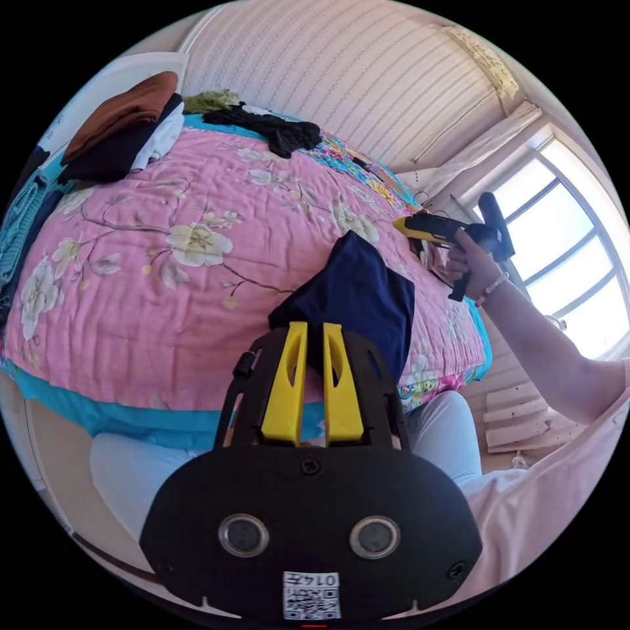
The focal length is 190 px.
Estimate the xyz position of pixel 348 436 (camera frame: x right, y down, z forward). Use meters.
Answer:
(0.012, 0.042, 0.061)

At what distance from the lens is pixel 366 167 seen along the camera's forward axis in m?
0.95

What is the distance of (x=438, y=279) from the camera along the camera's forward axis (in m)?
0.68

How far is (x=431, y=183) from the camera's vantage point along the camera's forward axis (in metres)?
1.49

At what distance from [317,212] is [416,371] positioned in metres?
0.47

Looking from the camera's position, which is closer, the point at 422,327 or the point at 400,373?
the point at 400,373

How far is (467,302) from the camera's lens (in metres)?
0.87

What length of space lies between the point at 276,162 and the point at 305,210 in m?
0.25

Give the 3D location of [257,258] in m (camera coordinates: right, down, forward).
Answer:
(-0.096, -0.103, 0.281)

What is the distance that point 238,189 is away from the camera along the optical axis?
1.060 feet

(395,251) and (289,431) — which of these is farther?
(395,251)

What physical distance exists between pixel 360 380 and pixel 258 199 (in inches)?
16.68

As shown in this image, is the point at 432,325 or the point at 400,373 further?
the point at 432,325

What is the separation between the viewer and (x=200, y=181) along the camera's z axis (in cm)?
27.5

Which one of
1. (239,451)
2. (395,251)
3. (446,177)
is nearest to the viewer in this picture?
(239,451)

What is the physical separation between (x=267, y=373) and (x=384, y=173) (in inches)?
75.20

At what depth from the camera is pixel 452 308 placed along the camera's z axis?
651 mm

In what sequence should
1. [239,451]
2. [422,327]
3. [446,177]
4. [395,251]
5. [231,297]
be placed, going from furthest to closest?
[446,177] > [395,251] > [422,327] > [231,297] > [239,451]

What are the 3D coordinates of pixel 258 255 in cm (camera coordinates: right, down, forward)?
(-9.6, -10.8, 28.3)

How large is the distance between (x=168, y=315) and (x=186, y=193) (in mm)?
251

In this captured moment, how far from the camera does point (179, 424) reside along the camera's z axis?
0.17m

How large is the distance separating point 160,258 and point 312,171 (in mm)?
593

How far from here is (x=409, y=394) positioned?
1.235ft
